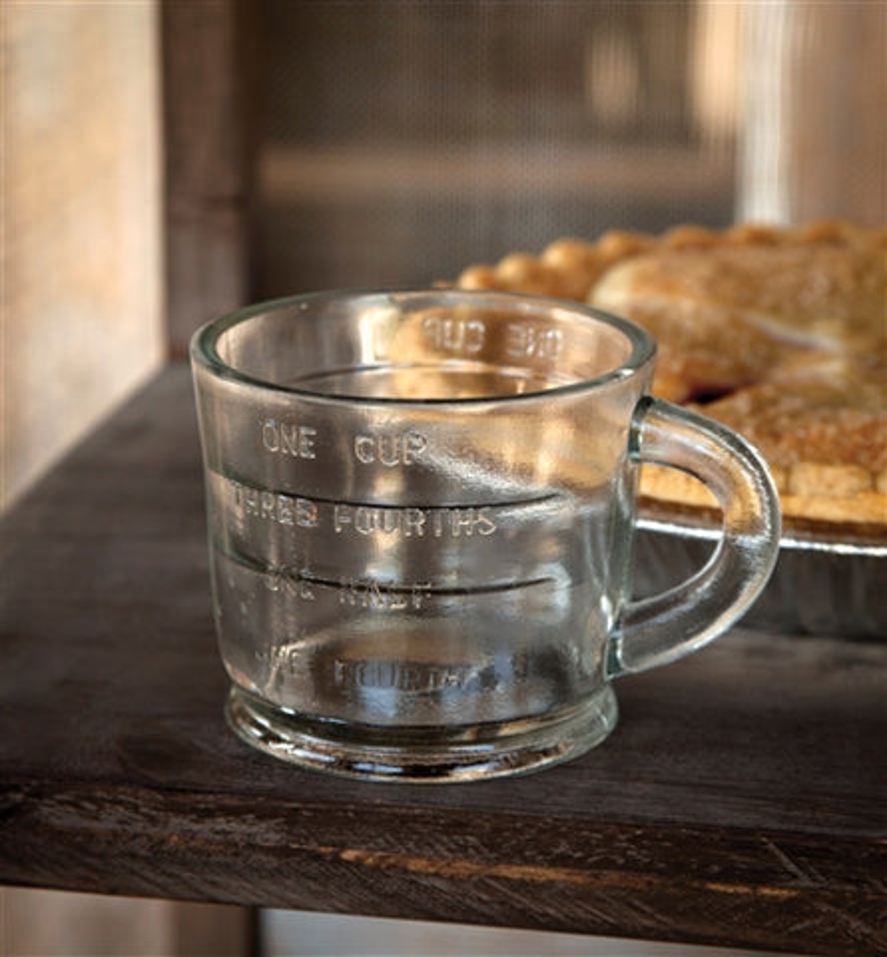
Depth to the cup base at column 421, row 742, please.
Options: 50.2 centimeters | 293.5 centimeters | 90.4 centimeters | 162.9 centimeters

50.2 centimeters

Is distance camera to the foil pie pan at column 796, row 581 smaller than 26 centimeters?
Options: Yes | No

No

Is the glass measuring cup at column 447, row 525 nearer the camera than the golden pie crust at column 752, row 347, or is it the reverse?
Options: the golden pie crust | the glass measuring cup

the glass measuring cup

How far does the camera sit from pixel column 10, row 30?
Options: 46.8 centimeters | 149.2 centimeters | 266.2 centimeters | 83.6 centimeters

83.6 centimeters

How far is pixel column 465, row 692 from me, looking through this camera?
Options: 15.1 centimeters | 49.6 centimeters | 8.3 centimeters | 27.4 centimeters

49.6 centimeters

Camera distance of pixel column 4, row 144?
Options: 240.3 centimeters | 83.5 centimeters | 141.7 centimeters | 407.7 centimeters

83.5 centimeters

